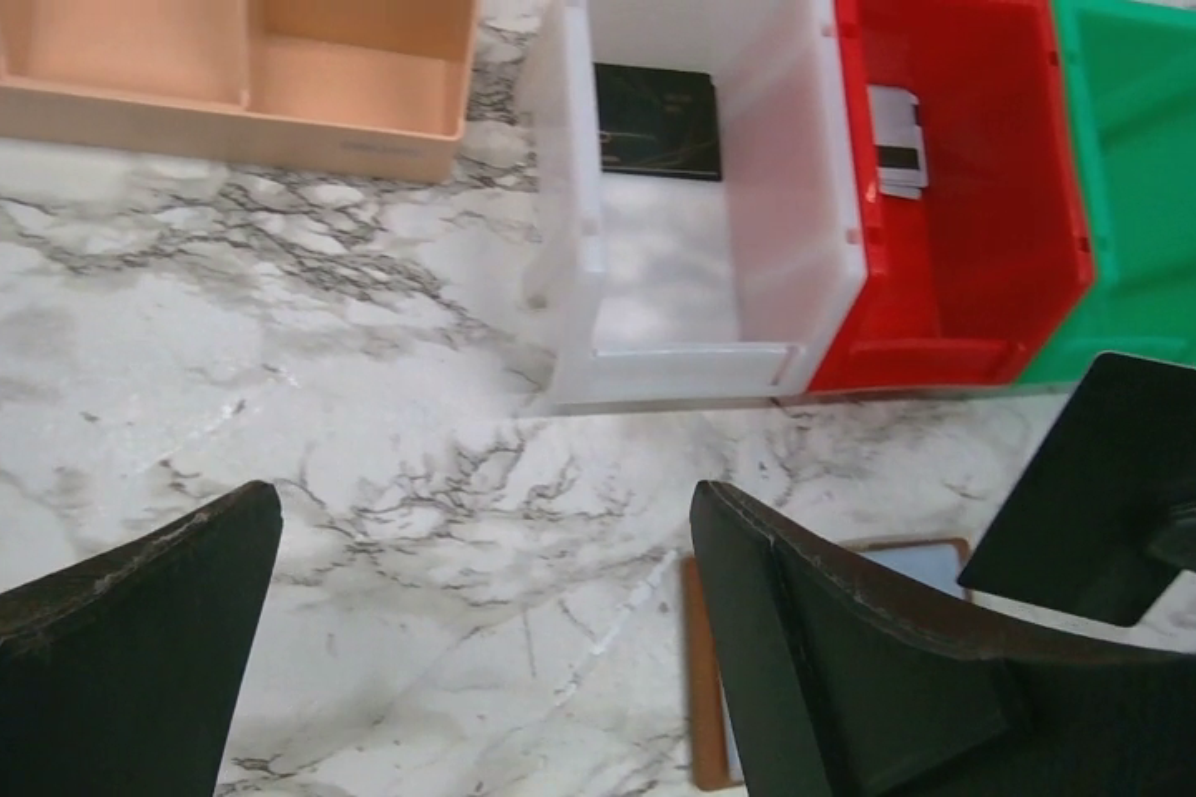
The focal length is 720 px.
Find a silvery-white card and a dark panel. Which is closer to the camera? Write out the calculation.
Silvery-white card: pixel (896, 141), depth ≈ 38.8 cm
Dark panel: pixel (1125, 482), depth ≈ 19.8 cm
Compare the depths: 19.8 < 38.8
Closer to the camera: dark panel
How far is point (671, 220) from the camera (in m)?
0.352
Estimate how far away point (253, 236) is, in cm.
30.3
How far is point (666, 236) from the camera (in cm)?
35.0
